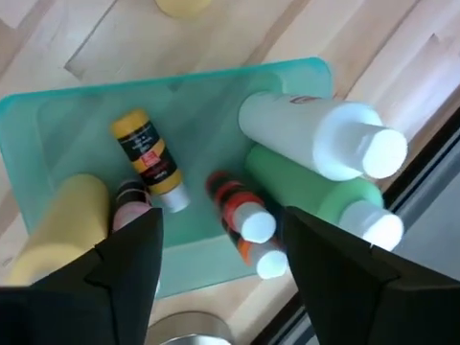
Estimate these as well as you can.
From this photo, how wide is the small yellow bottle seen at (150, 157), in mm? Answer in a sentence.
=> The true width of the small yellow bottle seen at (150, 157) is 33 mm.
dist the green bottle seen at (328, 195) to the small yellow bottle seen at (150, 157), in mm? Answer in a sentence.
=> The 3D distance between the green bottle seen at (328, 195) and the small yellow bottle seen at (150, 157) comes to 144 mm.
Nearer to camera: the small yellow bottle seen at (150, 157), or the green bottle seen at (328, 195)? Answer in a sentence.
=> Of the small yellow bottle seen at (150, 157) and the green bottle seen at (328, 195), the camera is closer to the green bottle.
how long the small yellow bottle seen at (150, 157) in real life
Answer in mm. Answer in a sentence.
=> The physical length of the small yellow bottle seen at (150, 157) comes to roughly 99 mm.
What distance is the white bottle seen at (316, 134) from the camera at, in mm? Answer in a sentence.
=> The white bottle seen at (316, 134) lies at roughly 179 mm from the camera.
